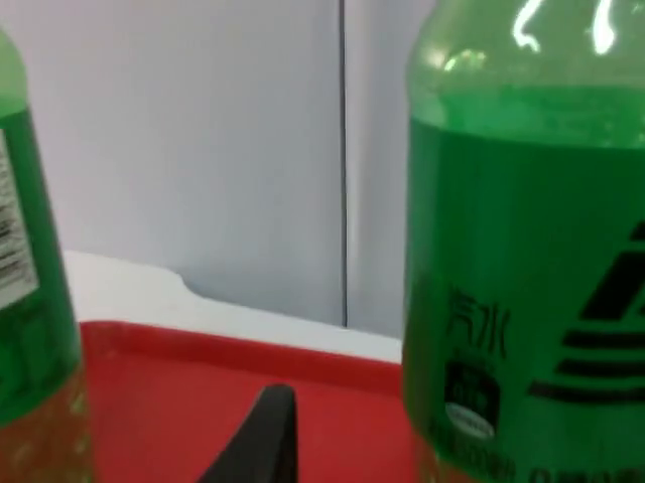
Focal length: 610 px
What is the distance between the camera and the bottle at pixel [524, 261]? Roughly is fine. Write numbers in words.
Nine centimetres.

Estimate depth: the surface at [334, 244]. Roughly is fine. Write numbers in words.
Thirty-seven centimetres.

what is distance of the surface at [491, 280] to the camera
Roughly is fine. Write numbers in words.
Nine centimetres.

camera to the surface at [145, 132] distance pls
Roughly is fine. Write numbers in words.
Forty centimetres.

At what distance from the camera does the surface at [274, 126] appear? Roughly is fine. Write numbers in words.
Thirty-five centimetres.

